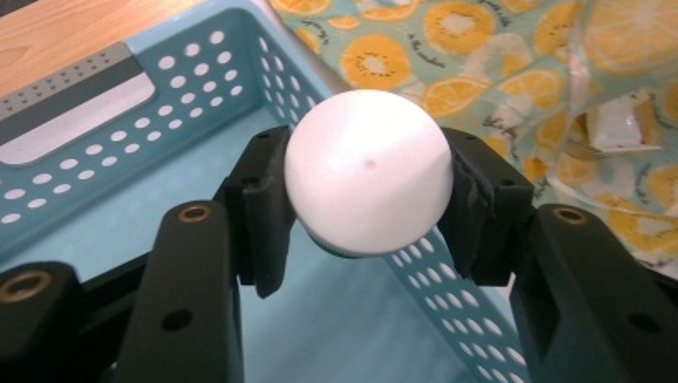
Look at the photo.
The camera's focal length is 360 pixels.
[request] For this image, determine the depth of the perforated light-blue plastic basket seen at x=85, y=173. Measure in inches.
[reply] around 8.3 inches
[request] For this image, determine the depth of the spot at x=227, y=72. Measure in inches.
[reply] around 8.7 inches
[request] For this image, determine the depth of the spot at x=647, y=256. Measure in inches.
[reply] around 8.4 inches
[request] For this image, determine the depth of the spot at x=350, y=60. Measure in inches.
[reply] around 9.8 inches
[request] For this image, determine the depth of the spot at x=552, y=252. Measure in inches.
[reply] around 2.6 inches
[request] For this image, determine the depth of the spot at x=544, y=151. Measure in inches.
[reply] around 8.9 inches
